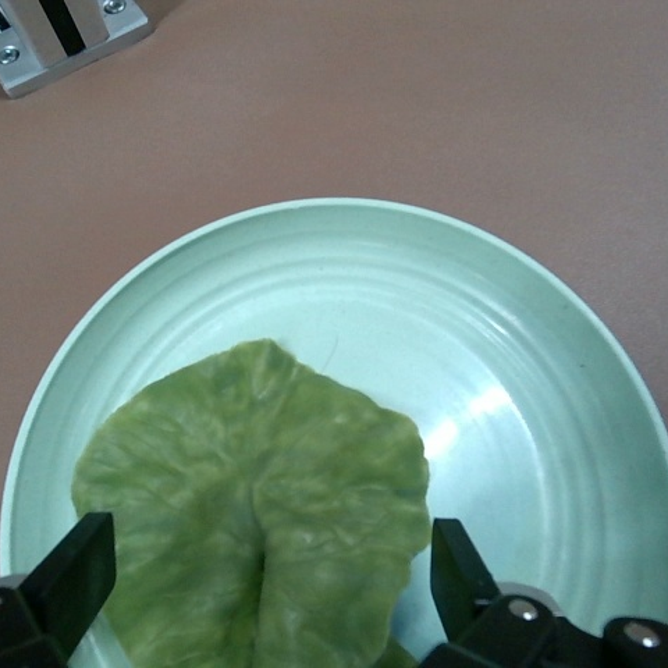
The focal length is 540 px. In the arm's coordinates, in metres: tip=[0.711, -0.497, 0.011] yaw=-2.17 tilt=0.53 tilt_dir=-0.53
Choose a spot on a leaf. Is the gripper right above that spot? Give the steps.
Leaf: at (262, 515)
Spot straight below the gripper: (273, 543)
Offset right in the picture ≈ -0.004 m
Offset up in the picture ≈ 0.007 m
Picture right, in the arm's axes = (cos(yaw), sin(yaw)) = (cos(-2.17), sin(-2.17)) = (-0.564, -0.826)
Picture up, in the arm's axes = (-sin(yaw), cos(yaw)) = (0.826, -0.564)
Move = offset right × picture right + offset up × picture up = -0.004 × (-0.564, -0.826) + 0.007 × (0.826, -0.564) = (0.008, -0.001) m
Goal = tip + move = (0.711, -0.497) + (0.008, -0.001) = (0.719, -0.498) m
Distance to move = √(0.008² + (-0.001)²) = 0.008 m
Lined up (within 0.02 m)? 0.008 < 0.02, so yes
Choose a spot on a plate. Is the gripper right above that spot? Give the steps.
Plate: at (554, 377)
Spot straight below the gripper: (273, 543)
Offset right in the picture ≈ 0.093 m
Offset up in the picture ≈ 0.050 m
Picture right, in the arm's axes = (cos(yaw), sin(yaw)) = (cos(-2.17), sin(-2.17)) = (-0.564, -0.826)
Picture up, in the arm's axes = (-sin(yaw), cos(yaw)) = (0.826, -0.564)
Move = offset right × picture right + offset up × picture up = 0.093 × (-0.564, -0.826) + 0.050 × (0.826, -0.564) = (-0.011, -0.105) m
Goal = tip + move = (0.711, -0.497) + (-0.011, -0.105) = (0.700, -0.602) m
Distance to move = √((-0.011)² + (-0.105)²) = 0.106 m
Lined up (within 0.02 m)? 0.106 ≥ 0.02, so no
